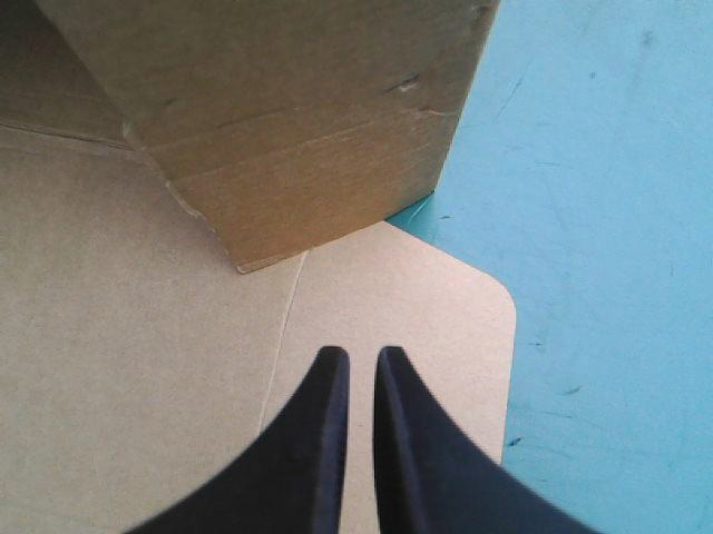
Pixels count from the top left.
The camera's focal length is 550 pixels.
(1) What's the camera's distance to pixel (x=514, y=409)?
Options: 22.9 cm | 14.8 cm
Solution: 22.9 cm
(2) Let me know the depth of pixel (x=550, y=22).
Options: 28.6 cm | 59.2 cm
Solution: 28.6 cm
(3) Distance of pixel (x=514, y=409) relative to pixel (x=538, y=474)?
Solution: 2.6 cm
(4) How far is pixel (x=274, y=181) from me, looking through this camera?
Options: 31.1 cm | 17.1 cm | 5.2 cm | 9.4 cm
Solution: 17.1 cm
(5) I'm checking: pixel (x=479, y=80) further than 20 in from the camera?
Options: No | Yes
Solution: No
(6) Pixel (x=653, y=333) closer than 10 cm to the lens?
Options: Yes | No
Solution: No
